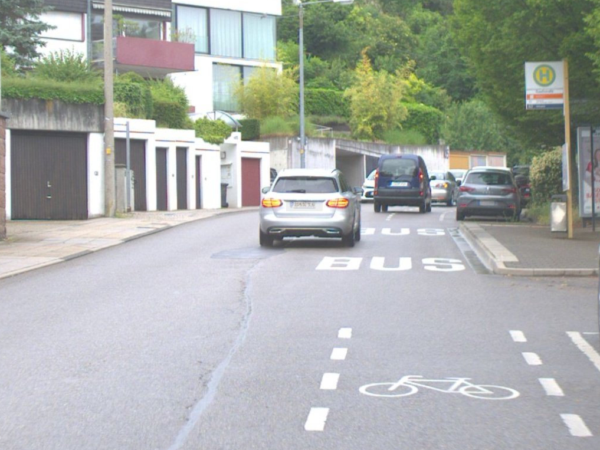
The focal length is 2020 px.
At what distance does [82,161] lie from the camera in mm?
53445

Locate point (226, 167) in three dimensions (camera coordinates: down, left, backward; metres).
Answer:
(-2.14, 2.72, -75.19)

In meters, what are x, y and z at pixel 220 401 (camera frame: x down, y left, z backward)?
(1.08, 0.49, -12.44)

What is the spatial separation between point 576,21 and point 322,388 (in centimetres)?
2516

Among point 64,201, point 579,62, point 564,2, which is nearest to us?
point 564,2

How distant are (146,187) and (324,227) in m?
23.2

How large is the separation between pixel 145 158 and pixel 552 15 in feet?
77.9

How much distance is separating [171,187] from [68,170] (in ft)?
36.3

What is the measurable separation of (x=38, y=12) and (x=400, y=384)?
64.5m

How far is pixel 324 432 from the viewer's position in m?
11.3

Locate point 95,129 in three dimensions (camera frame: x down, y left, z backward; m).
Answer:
(-2.52, 5.41, -53.48)

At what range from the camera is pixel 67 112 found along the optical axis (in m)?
53.0

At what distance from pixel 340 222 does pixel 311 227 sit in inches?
20.9

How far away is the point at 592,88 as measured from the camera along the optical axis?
140 feet

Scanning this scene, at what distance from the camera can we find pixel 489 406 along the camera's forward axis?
41.9 ft

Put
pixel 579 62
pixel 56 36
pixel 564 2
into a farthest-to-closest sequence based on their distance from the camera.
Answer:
pixel 56 36, pixel 579 62, pixel 564 2

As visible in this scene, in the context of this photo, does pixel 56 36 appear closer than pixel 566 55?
No

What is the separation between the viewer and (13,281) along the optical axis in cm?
2696

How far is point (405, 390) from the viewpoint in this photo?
43.9 ft

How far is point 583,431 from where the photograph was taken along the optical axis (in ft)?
38.0

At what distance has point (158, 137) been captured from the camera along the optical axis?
209ft

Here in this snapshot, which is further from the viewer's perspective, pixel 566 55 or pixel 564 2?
pixel 566 55
